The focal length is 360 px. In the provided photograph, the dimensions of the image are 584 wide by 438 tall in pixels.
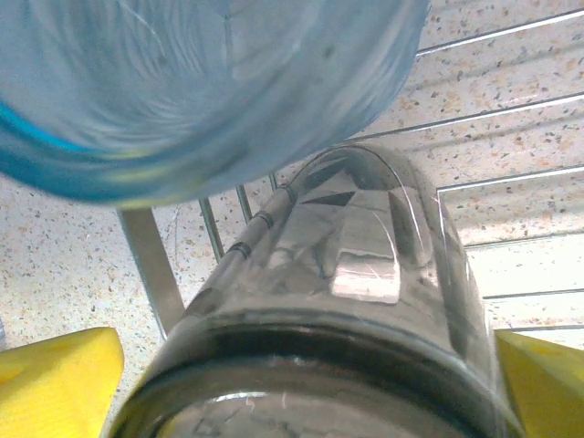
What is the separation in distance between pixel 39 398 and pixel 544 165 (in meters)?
0.21

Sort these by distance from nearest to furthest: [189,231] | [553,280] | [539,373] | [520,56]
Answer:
[539,373] < [520,56] < [553,280] < [189,231]

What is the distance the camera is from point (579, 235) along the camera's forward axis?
17.9 cm

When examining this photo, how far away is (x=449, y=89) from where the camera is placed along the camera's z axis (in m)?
0.17

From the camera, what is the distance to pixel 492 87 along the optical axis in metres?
0.17

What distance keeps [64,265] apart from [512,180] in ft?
0.98

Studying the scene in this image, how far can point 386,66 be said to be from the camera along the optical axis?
17.3 cm

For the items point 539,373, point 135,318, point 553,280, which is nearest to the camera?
point 539,373

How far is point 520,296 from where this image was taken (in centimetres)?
19.5

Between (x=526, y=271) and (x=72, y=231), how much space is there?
11.38 inches

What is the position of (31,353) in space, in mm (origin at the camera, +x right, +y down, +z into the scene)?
(-56, 29, 75)

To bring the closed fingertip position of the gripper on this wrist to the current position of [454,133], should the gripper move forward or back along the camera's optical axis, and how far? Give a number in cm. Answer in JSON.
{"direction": "forward", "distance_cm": 8.4}

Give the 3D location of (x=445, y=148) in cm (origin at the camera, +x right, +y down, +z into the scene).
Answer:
(7.9, -3.6, 18.1)

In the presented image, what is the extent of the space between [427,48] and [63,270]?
0.28 metres

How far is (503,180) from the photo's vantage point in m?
0.18

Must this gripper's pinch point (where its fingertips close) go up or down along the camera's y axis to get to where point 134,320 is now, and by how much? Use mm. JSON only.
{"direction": "down", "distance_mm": 42}

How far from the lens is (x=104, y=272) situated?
255mm

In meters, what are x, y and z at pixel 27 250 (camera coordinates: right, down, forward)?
(-0.199, 0.024, 0.265)

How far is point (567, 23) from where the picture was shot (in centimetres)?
15.4

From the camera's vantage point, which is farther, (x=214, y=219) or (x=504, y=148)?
(x=214, y=219)

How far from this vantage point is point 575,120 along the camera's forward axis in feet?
0.54

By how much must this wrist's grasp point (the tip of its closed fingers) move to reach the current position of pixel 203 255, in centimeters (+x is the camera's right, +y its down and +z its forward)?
(-5.9, -1.0, 13.9)

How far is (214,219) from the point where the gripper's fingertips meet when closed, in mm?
142

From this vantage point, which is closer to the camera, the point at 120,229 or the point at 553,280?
the point at 553,280

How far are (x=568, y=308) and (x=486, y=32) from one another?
151 mm

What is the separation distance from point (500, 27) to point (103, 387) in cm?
20.4

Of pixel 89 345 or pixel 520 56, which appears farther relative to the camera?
pixel 520 56
